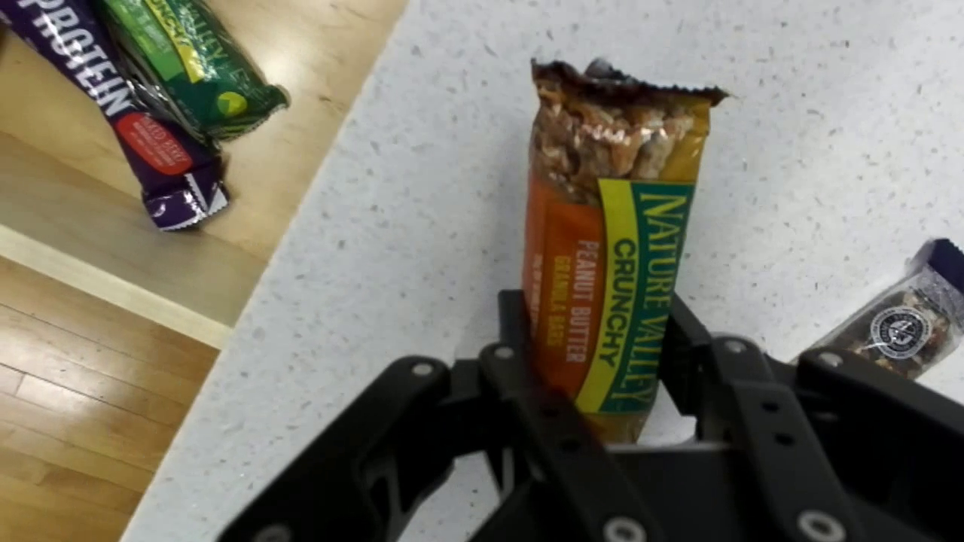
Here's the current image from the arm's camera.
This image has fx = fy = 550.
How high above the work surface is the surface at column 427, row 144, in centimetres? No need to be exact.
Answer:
around 0 centimeters
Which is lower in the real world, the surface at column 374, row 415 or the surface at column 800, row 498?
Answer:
the surface at column 374, row 415
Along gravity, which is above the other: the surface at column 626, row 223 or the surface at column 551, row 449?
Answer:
the surface at column 551, row 449
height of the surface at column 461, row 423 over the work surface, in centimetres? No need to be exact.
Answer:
around 8 centimeters
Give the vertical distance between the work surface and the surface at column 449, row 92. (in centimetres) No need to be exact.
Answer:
around 0 centimeters
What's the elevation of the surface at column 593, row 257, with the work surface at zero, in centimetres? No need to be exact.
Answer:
around 6 centimeters
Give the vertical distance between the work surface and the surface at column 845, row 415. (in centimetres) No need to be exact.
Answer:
around 9 centimeters
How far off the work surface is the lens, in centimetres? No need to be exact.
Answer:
around 18 centimeters
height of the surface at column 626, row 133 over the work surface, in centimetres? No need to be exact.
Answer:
around 7 centimeters
